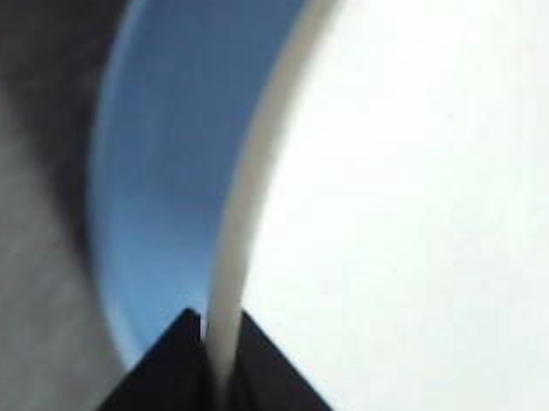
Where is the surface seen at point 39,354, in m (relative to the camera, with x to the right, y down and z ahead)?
(-0.063, 0.040, 0.211)

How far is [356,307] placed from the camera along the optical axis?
0.145m

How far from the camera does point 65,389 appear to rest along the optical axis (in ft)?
0.718

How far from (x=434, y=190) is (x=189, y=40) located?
3.44 inches

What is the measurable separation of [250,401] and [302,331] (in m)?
0.040

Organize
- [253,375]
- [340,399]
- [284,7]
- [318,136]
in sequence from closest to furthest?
1. [253,375]
2. [318,136]
3. [340,399]
4. [284,7]

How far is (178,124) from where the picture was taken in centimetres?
21.2

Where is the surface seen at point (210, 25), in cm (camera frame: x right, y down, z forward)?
(-1.7, -4.9, 20.9)

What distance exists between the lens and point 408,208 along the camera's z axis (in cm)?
14.6

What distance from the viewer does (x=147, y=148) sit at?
20.7 centimetres

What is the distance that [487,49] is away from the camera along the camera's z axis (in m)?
0.142

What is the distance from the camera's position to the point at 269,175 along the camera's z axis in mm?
90

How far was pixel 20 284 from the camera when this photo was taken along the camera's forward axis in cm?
20.3

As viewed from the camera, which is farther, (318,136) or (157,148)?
(157,148)

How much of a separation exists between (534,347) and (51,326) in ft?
0.399

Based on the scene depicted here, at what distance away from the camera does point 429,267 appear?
157mm

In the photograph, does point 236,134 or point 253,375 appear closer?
point 253,375

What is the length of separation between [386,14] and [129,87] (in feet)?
0.297

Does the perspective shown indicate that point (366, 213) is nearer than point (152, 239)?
Yes

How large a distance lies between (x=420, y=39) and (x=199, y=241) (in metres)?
0.115

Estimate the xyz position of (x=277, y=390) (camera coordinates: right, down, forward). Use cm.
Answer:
(0.0, 2.2, 9.7)

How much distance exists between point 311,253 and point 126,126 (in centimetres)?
8.4

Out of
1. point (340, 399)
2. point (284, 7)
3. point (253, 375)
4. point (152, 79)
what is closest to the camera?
point (253, 375)
